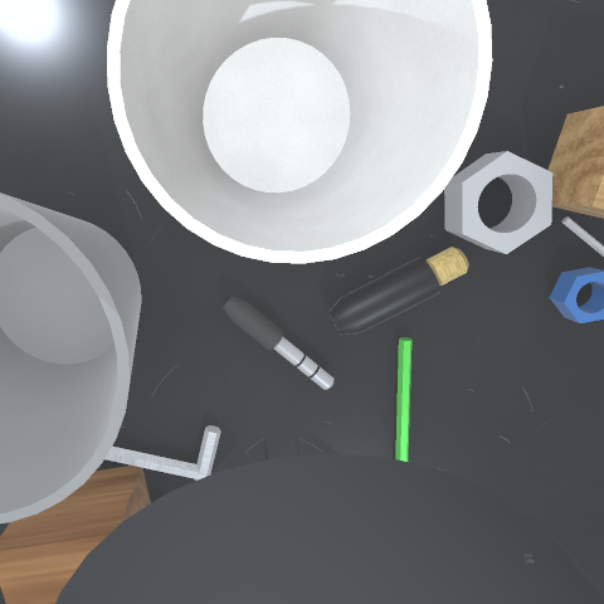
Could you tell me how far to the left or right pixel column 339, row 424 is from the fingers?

Right: 1.3 inches

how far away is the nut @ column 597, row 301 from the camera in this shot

8.1 inches

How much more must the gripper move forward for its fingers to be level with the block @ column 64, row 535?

1.6 inches

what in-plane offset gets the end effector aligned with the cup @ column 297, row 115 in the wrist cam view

Right: 0.4 inches, up: 3.5 inches

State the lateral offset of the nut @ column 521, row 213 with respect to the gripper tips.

Right: 3.8 inches

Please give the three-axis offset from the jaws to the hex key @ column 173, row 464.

Left: 1.6 inches, down: 2.2 inches, forward: 3.1 inches

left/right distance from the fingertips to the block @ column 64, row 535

Left: 2.9 inches

